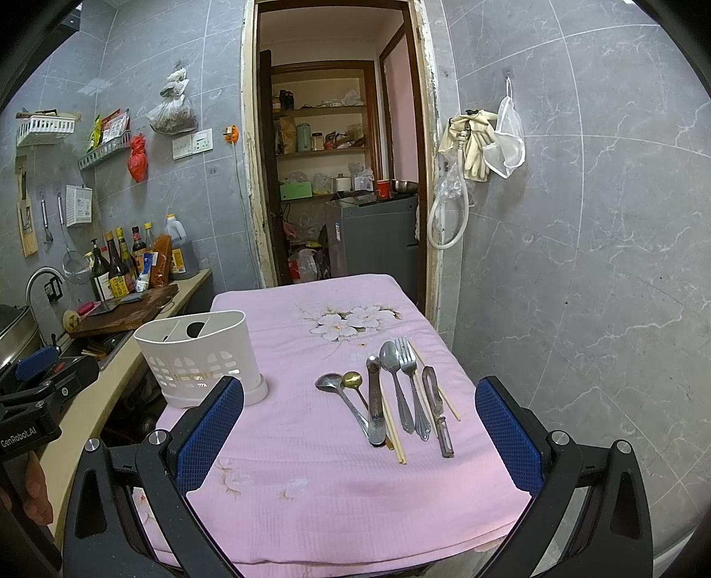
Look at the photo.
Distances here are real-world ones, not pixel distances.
Question: distance from the spot at (306,342) to the spot at (381,410)?
Answer: roughly 0.215 m

Question: Work out how far the spot at (346,296) is from the spot at (476,450).
Answer: I'd say 0.471 m.

Question: For the log: distance between the spot at (445,88) and the spot at (240,136)?
Answer: About 0.834 m.

Question: camera to the spot at (306,342) distance pls
Answer: The depth is 0.498 m.

Question: Determine whether the spot at (240,136) is positioned at a distance of less than 1.4 m from the camera.
Answer: Yes

Question: please estimate depth for the spot at (258,91)
Answer: The spot at (258,91) sits about 0.800 m away.

